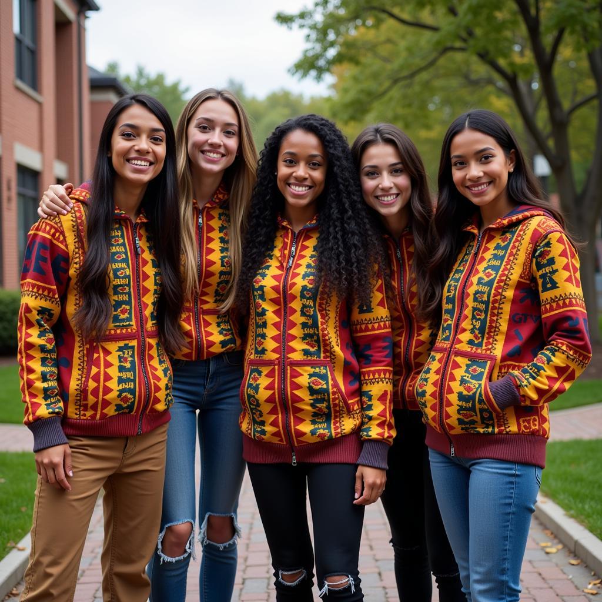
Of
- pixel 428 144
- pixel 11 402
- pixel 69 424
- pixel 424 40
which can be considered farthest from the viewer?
pixel 428 144

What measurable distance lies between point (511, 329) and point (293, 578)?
144cm

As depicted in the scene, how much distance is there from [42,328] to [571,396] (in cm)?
935

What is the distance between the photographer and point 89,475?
116 inches

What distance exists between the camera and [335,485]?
3.04 meters

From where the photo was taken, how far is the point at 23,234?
56.1ft

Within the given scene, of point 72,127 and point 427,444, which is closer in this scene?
point 427,444

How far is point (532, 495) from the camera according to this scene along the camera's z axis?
2748 millimetres

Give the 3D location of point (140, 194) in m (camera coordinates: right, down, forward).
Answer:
(-0.74, -0.49, 3.30)

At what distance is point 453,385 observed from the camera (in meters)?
2.81

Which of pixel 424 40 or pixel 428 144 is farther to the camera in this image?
pixel 428 144

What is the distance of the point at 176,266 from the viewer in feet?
10.7

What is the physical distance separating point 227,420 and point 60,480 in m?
0.84

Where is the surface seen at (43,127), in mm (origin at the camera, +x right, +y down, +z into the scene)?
(-6132, -4118, 17031)

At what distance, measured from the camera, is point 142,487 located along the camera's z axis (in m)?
3.14

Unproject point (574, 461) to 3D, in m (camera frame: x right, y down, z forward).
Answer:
(2.64, 1.55, 6.92)

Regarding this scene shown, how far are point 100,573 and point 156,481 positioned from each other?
206cm

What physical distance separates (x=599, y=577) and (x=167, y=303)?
335 centimetres

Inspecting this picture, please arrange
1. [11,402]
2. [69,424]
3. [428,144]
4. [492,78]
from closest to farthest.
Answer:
[69,424], [11,402], [492,78], [428,144]

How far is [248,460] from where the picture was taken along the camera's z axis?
3.22 m

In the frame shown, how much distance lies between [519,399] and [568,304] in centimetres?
40

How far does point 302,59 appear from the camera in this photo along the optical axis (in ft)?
48.8

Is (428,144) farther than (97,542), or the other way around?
(428,144)
